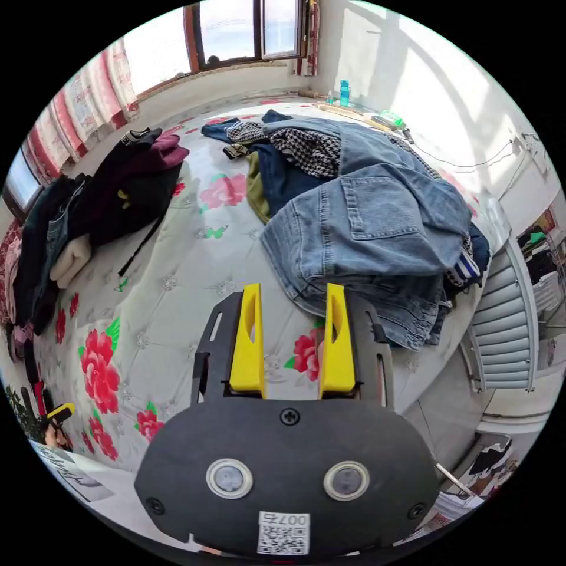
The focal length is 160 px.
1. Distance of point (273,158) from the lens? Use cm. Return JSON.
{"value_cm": 29.5}
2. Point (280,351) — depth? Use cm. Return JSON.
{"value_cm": 21.1}
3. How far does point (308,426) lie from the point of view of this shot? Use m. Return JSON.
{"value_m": 0.041}
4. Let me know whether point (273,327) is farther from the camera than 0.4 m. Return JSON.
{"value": false}
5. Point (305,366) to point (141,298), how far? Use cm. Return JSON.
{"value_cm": 29.7}
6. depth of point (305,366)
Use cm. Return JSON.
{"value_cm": 20.5}
